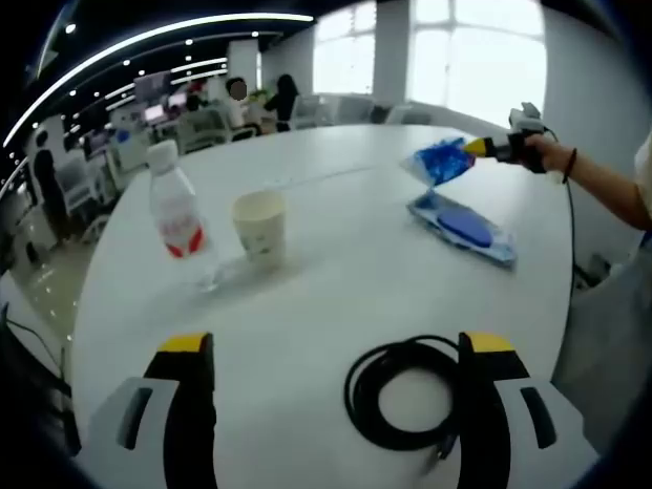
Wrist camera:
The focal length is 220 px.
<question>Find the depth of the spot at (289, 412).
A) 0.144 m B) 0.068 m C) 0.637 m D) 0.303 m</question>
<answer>A</answer>
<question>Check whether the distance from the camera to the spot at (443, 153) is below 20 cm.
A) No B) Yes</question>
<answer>A</answer>
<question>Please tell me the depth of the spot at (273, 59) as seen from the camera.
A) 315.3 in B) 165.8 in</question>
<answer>B</answer>
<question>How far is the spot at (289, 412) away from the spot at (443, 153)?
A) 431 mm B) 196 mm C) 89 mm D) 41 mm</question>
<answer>A</answer>
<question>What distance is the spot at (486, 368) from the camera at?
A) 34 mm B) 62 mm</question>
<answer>B</answer>
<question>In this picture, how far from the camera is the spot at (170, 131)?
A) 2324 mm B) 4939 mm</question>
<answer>A</answer>
